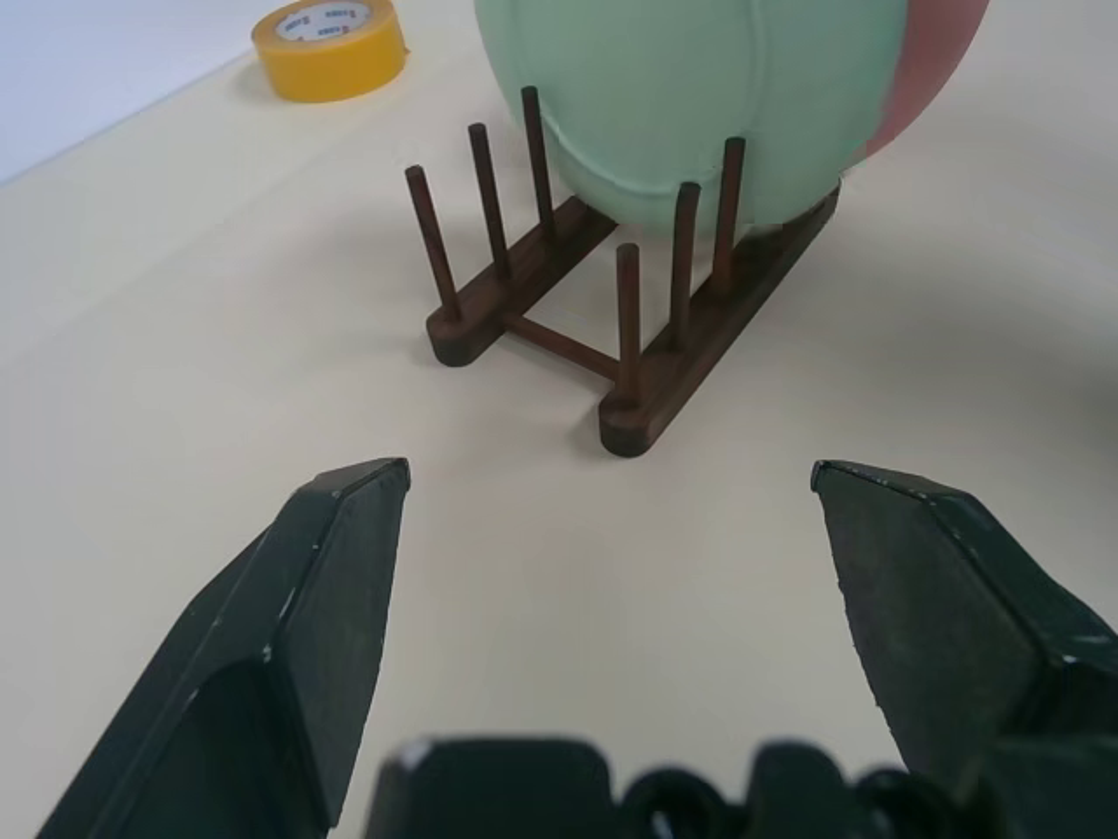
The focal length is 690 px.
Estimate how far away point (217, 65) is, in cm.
55.6
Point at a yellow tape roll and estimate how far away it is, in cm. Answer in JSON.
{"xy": [329, 46], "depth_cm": 47.9}
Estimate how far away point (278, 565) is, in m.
0.07
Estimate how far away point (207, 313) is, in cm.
35.8
